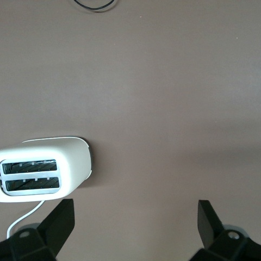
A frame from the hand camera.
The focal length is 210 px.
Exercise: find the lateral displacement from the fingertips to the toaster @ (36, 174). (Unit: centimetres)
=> Left by 26.2 centimetres
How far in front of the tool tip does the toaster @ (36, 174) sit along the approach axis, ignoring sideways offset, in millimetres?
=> About 335 millimetres
